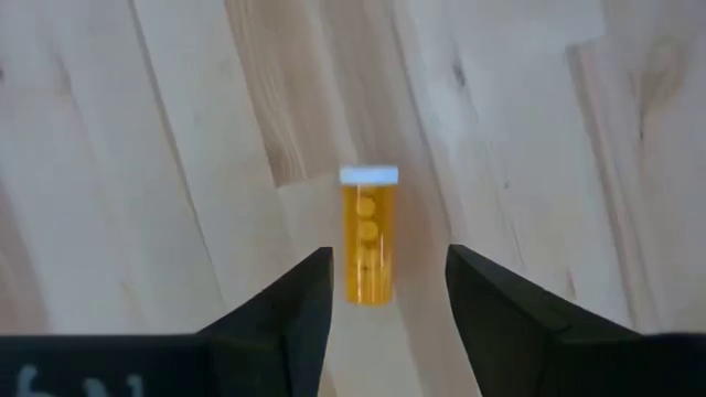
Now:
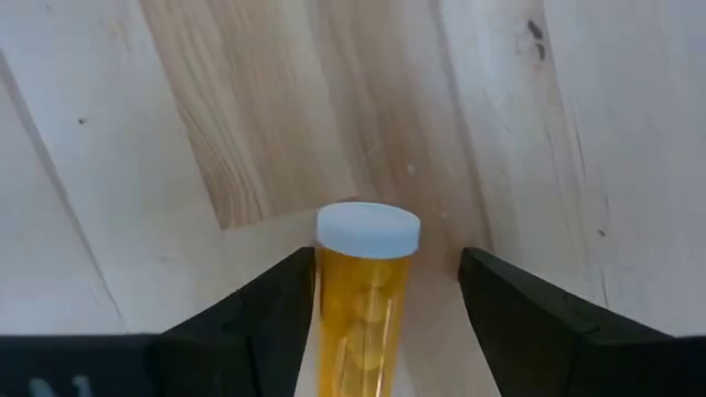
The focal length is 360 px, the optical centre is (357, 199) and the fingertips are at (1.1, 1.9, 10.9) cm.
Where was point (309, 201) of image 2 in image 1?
[330, 168]
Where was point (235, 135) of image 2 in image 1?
[285, 119]
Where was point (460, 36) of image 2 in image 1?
[417, 76]
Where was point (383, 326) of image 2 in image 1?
[379, 247]
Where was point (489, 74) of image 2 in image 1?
[434, 98]
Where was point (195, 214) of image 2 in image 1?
[259, 171]
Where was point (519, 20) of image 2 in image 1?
[448, 66]
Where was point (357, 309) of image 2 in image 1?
[361, 234]
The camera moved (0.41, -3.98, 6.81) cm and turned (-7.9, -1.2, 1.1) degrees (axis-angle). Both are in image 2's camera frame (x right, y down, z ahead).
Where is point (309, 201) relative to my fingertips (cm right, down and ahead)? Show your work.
Match in image 1: (330, 168)
Lens distortion: small
With the camera's turn undone = (330, 168) rotated by (7.9, 1.2, -1.1) degrees = (336, 118)
Parallax in y = 118 - 201 = -83 px
Pixels from centre = 118 - 199 = -81 px
Depth = (focal length × move down - pixels from centre × move ahead) / parallax = (360 × (-3.98) - (-81) × 6.81) / (-83) = (-1432.8 - (-551.61)) / (-83) = -881.19 / (-83) = 10.6 cm
Right of the camera = (x - centre x) × depth / focal length = (309 - 357) × 10.6 / 360 = -1.4 cm
Down from the camera = (y - centre y) × depth / focal length = (201 - 199) × 10.6 / 360 = 0.1 cm
From the fingertips = (right, down, depth) - fingertips = (-1.4, 0.1, 10.6) - (1.1, 1.9, 10.9) = (-2.5, -1.8, -0.3) cm
Between the fingers? maybe
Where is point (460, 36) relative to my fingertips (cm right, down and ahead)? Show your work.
Match in image 1: (417, 76)
Lens distortion: small
With the camera's turn undone = (417, 76) rotated by (7.9, 1.2, -1.1) degrees = (426, 16)
Parallax in x = 426 - 460 = -34 px
Pixels from centre = 426 - 357 = 69 px
Depth = (focal length × move right - pixels from centre × move ahead) / parallax = (360 × 0.41 - 69 × 6.81) / (-34) = (147.6 - 469.89) / (-34) = -322.29 / (-34) = 9.5 cm
Right of the camera = (x - centre x) × depth / focal length = (460 - 357) × 9.5 / 360 = 2.7 cm
Down from the camera = (y - centre y) × depth / focal length = (36 - 199) × 9.5 / 360 = -4.3 cm
From the fingertips = (right, down, depth) - fingertips = (2.7, -4.3, 9.5) - (1.1, 1.9, 10.9) = (1.6, -6.2, -1.4) cm
Between the fingers? no
